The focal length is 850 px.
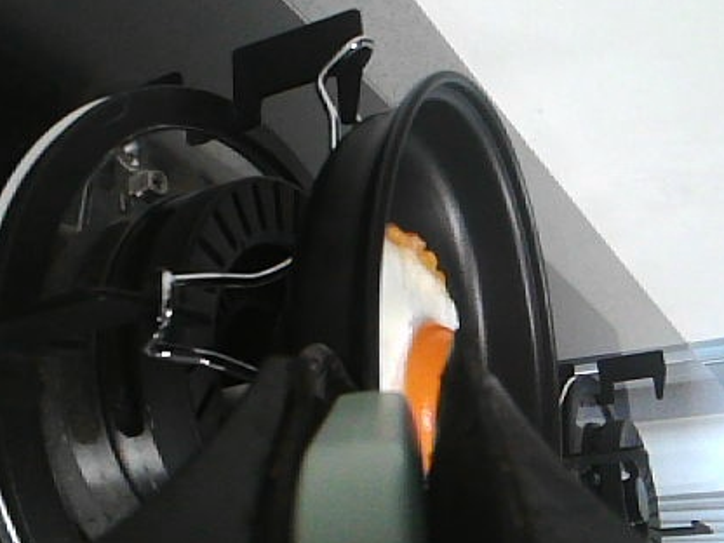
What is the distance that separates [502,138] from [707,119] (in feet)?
1.341

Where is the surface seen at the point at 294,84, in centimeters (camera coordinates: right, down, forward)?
(-2.3, -6.3, 28.6)

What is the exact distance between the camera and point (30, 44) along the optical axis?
24.1 centimetres

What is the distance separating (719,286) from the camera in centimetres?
100.6

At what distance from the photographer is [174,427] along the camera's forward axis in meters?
0.213

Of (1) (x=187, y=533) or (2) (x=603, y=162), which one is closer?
(1) (x=187, y=533)

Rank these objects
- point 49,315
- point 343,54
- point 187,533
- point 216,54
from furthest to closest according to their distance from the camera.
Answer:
point 216,54 → point 343,54 → point 49,315 → point 187,533

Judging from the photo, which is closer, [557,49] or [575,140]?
[557,49]

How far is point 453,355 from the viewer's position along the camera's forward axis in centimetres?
12.3

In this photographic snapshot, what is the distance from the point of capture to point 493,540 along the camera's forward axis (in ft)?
0.280

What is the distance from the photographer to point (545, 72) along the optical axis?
58.2 cm

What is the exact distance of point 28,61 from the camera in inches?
9.41

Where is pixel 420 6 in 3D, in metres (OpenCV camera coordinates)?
(0.036, -0.164, 0.520)

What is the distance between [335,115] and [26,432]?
131mm

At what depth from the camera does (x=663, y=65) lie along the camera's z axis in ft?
1.882

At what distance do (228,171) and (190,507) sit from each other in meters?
0.218

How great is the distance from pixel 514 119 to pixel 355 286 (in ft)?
1.610

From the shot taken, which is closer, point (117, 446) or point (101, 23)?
point (117, 446)

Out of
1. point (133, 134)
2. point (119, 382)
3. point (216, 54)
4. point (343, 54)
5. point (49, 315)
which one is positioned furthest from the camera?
point (216, 54)

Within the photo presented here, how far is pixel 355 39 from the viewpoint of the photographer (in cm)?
27.5

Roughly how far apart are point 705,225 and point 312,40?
0.661m

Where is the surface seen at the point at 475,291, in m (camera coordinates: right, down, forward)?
(0.041, 0.007, 0.307)

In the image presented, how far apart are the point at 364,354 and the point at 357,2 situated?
1.041 feet
